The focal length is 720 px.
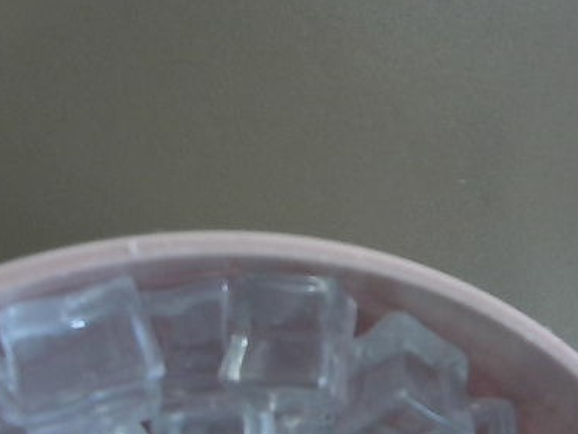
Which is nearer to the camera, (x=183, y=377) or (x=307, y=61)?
(x=183, y=377)

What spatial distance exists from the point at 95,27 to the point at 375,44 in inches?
3.17

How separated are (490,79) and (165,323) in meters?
0.14

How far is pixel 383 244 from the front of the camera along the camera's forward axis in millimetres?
216

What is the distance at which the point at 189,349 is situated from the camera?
13.9cm

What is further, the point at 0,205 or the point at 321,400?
the point at 0,205

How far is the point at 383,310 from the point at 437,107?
0.09 metres

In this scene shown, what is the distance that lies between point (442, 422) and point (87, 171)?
4.58 inches

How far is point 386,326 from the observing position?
5.86 inches

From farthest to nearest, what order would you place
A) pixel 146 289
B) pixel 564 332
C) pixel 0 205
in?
1. pixel 564 332
2. pixel 0 205
3. pixel 146 289

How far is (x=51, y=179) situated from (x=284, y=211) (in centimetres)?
6.4

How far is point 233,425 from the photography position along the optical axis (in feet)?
0.47

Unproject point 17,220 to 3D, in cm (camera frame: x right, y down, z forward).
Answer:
(-7.3, 0.1, 20.1)

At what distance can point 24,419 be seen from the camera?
13.1 cm

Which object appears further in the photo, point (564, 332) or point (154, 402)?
point (564, 332)

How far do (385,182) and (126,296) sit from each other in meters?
0.10

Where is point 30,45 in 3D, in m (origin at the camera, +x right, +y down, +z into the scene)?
(-0.070, -0.047, 0.200)

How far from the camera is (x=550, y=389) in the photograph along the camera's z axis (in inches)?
6.30

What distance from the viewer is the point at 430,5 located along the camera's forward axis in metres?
0.22

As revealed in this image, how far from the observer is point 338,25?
0.694 ft

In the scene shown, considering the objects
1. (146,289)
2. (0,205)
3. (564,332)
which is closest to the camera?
(146,289)

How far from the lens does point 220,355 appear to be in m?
0.14

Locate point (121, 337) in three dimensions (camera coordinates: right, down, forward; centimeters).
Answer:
(-3.0, 2.1, 13.3)
